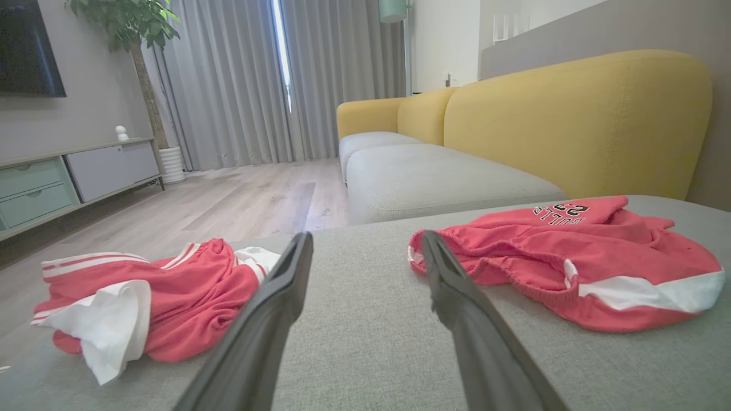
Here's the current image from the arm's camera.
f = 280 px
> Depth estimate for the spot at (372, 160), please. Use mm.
~1236 millimetres.
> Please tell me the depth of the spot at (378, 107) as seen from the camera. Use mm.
~2804 millimetres.
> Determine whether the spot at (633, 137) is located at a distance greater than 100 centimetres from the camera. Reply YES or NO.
NO.
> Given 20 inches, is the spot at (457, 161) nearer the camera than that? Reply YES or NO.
NO.
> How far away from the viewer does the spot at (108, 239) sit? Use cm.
~157.8 centimetres.
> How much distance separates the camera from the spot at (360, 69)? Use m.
~3.514 metres.
